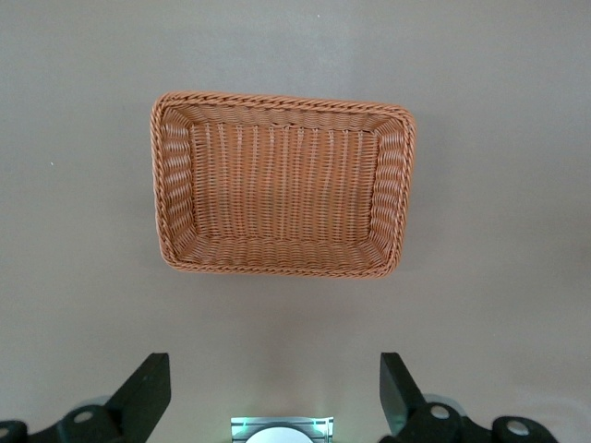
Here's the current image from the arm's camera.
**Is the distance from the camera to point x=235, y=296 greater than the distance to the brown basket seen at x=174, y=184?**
yes

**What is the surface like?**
It is a plain, smooth grey surface.

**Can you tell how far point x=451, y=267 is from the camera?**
59.0 cm

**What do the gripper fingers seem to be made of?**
Black plastic or coated metal

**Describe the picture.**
An empty, rectangular brown woven basket sits on a plain grey surface, with two black gripper fingers and a pale rounded object at the bottom edge.

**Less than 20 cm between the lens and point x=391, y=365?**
yes

